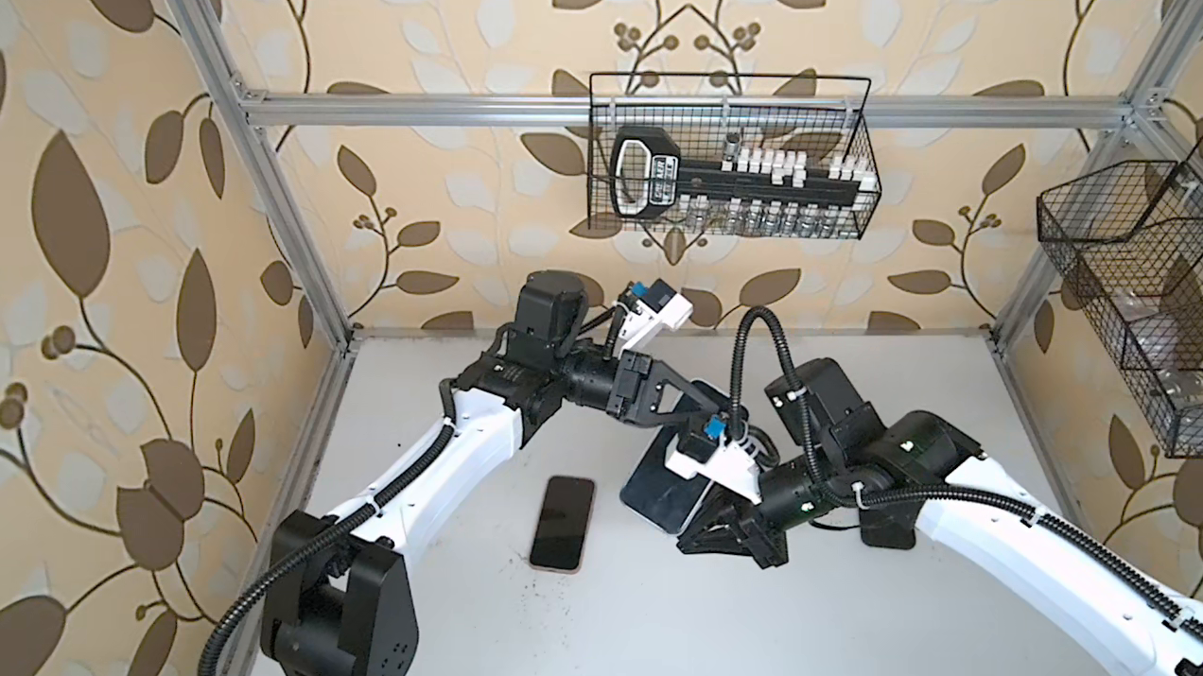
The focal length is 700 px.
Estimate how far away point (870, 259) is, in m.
1.139
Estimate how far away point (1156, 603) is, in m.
0.439
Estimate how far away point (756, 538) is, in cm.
60.9
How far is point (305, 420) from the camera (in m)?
1.169
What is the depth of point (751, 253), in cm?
113.6
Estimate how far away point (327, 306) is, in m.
1.198
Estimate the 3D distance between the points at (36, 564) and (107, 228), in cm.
34.4
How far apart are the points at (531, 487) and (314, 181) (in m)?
0.562
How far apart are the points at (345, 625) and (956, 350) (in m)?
1.078
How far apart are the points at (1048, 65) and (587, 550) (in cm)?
88.1
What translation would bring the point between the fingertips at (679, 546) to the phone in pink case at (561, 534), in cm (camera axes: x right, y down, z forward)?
-14.5, 4.0, 27.5
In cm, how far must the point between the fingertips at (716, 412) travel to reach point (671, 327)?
9.7
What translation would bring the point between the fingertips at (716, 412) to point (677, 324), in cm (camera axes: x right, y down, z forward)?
-3.7, -8.9, 1.7
